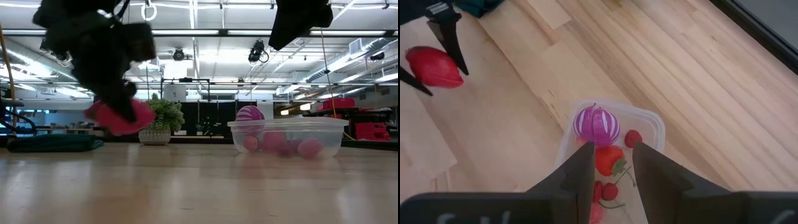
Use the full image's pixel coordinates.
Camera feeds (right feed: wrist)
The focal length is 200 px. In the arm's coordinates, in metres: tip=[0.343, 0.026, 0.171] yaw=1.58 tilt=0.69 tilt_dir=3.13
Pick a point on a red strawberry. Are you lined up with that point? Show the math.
Red strawberry: at (608, 158)
Going straight down, the gripper lands at: (603, 168)
Error right in the picture ~ 0.007 m
Error up in the picture ~ 0.013 m
Picture right, in the arm's axes = (cos(yaw), sin(yaw)) = (cos(1.58), sin(1.58)) = (-0.009, 1.000)
Picture up, in the arm's axes = (-sin(yaw), cos(yaw)) = (-1.000, -0.009)
Move = error right * picture right + error up * picture up = 0.007 * (-0.009, 1.000) + 0.013 * (-1.000, -0.009) = (-0.013, 0.007) m
Target = tip + move = (0.343, 0.026) + (-0.013, 0.007) = (0.330, 0.033) m
Length of the move = sqrt((-0.013)**2 + 0.007**2) = 0.015 m
Lined up (within 0.02 m)? 0.015 < 0.02, so yes
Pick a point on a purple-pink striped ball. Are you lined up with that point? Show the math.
Purple-pink striped ball: at (596, 124)
Going straight down, the gripper lands at: (603, 168)
Error right in the picture ~ -0.010 m
Error up in the picture ~ 0.044 m
Picture right, in the arm's axes = (cos(yaw), sin(yaw)) = (cos(1.58), sin(1.58)) = (-0.009, 1.000)
Picture up, in the arm's axes = (-sin(yaw), cos(yaw)) = (-1.000, -0.009)
Move = error right * picture right + error up * picture up = -0.010 * (-0.009, 1.000) + 0.044 * (-1.000, -0.009) = (-0.044, -0.010) m
Target = tip + move = (0.343, 0.026) + (-0.044, -0.010) = (0.299, 0.016) m
Length of the move = sqrt((-0.044)**2 + (-0.010)**2) = 0.045 m
Lined up (within 0.02 m)? 0.045 >= 0.02, so no
